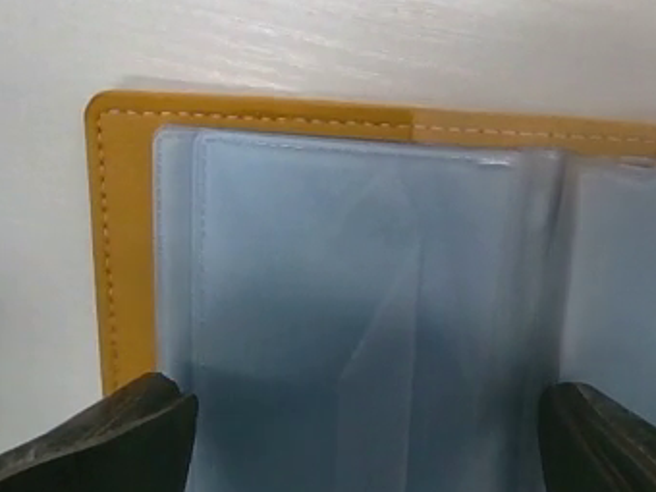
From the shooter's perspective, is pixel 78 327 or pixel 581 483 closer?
pixel 581 483

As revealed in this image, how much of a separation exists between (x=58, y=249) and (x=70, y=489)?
8.2 centimetres

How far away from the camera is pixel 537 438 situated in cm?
15.2

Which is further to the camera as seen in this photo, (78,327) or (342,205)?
(78,327)

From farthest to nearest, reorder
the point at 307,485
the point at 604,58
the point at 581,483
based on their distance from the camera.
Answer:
the point at 307,485 → the point at 604,58 → the point at 581,483

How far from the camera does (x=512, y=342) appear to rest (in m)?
0.146

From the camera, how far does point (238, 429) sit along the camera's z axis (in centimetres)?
16.3

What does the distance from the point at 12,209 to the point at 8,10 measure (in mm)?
38

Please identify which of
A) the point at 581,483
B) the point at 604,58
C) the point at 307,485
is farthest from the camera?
the point at 307,485

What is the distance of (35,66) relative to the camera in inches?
6.37

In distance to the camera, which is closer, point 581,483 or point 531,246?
point 581,483

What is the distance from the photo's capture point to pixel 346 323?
151mm

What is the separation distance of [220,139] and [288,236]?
21mm

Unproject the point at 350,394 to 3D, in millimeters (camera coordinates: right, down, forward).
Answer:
(4, 28, 154)

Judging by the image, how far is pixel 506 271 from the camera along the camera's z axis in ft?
0.469

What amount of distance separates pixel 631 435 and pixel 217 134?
88 millimetres

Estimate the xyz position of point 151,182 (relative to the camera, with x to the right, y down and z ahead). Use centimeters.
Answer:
(-3.3, -1.2, 16.1)

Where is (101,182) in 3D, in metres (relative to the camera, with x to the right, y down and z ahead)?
(-0.043, -0.012, 0.164)

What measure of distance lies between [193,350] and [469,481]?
0.059 meters

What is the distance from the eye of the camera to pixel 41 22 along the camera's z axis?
0.160 meters

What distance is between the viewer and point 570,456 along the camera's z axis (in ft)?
0.408

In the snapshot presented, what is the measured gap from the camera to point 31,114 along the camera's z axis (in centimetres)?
16.5

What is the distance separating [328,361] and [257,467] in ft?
0.093
